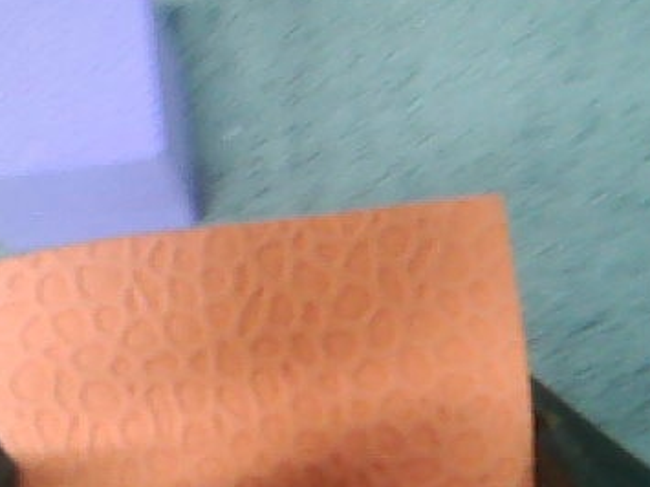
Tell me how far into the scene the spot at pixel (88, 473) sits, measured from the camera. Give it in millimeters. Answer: Looks like 92 millimeters.
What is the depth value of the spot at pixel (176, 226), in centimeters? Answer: 26.7 centimeters, roughly.
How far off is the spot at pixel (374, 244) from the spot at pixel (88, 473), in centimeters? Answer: They're about 3.8 centimeters apart.
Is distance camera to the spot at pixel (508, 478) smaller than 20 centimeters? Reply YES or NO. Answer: YES
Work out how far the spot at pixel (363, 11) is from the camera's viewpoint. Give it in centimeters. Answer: Estimated at 29.4 centimeters.
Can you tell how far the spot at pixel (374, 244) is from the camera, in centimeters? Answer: 9.7 centimeters from the camera.
